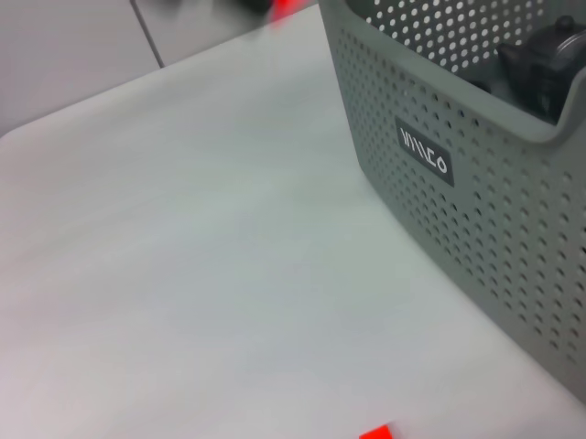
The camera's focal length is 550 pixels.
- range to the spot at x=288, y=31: 73.9 cm
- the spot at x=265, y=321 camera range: 37.8 cm
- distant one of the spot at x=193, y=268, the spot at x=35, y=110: The spot at x=35, y=110
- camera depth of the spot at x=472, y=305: 34.1 cm
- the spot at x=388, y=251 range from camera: 39.4 cm
